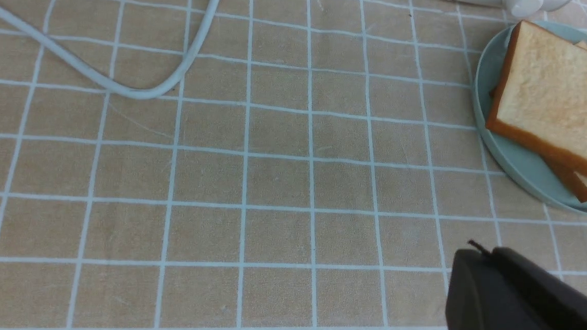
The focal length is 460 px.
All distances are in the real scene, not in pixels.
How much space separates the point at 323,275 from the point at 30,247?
18.5cm

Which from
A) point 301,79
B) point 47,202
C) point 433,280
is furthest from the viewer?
point 301,79

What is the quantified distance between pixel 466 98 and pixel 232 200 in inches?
8.72

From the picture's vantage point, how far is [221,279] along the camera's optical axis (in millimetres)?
303

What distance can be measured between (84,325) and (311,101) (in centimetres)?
21.9

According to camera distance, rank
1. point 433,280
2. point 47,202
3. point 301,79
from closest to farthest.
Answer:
point 47,202
point 433,280
point 301,79

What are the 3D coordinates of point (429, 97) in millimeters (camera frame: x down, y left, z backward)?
(-57, -115, -390)

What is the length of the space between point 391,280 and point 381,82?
16.2cm

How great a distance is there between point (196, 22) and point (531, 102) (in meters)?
0.27

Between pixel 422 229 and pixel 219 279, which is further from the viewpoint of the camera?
pixel 422 229

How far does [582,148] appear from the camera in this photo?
1.117 ft

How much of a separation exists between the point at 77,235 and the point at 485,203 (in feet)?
0.96

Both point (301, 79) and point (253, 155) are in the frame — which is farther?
point (301, 79)

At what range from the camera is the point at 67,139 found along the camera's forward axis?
1.038ft

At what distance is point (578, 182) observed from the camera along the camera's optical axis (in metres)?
0.36

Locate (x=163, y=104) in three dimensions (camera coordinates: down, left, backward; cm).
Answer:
(-4.4, 9.5, -34.0)

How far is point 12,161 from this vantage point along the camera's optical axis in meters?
0.30

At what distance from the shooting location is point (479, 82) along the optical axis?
39.5 cm

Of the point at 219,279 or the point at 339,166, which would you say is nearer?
the point at 219,279

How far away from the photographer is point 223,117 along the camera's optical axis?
0.34m

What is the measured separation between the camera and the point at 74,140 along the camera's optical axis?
1.040 feet

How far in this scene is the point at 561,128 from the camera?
34.6 centimetres

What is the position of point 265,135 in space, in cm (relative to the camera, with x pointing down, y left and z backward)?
(-2.2, 2.1, -34.7)
